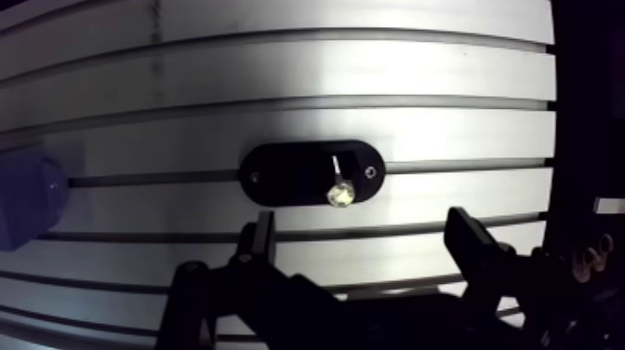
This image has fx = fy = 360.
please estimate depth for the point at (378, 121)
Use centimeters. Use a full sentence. The distance from the camera to the point at (378, 121) is 25.4 cm.
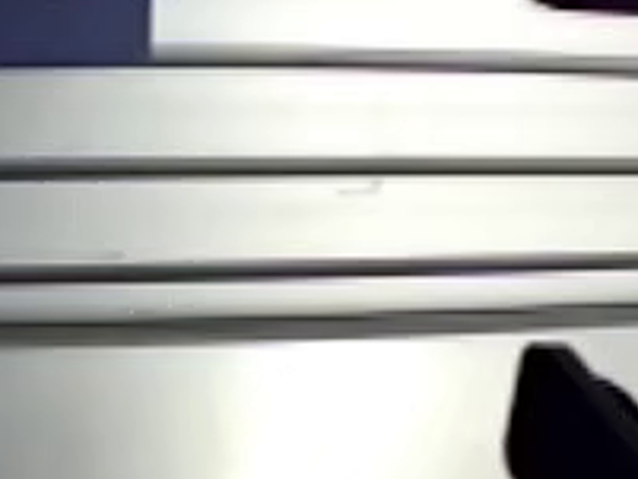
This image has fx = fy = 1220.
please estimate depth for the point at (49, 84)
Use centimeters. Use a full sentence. The distance from the camera to the point at (49, 84) is 50.9 cm.
